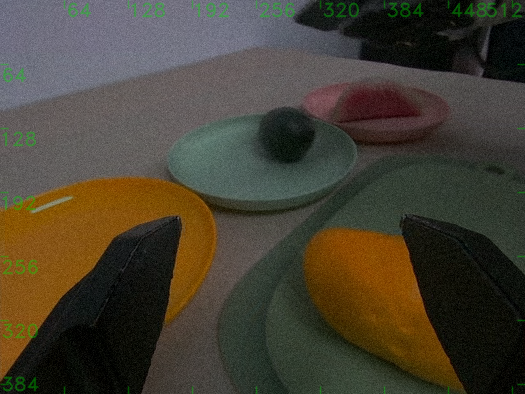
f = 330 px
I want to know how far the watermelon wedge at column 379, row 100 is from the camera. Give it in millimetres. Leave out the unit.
385
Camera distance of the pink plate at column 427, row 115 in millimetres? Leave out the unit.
402
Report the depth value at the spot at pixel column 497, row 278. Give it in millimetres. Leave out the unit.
63
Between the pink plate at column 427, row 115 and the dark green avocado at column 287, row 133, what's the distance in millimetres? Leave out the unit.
202
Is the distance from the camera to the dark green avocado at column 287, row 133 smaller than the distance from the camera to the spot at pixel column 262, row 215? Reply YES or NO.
NO
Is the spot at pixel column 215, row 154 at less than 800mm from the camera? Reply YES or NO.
YES
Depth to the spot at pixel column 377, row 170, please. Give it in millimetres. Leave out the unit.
310
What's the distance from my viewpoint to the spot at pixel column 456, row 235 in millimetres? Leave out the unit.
76
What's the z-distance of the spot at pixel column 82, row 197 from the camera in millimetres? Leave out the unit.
290
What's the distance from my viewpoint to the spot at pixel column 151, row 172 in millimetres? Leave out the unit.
335
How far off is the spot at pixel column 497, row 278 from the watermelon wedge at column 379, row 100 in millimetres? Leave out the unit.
361
